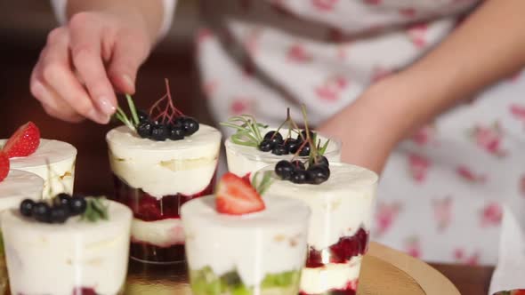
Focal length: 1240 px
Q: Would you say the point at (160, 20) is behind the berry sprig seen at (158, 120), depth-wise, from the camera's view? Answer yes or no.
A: yes
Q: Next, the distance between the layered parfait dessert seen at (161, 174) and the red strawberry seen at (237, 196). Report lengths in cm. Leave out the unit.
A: 11.4
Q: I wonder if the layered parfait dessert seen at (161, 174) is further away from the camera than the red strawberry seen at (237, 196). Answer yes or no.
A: yes
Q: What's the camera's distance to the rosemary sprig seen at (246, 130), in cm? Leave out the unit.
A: 76.8
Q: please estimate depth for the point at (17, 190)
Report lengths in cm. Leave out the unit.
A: 67.1
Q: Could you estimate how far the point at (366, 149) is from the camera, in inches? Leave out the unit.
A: 34.8
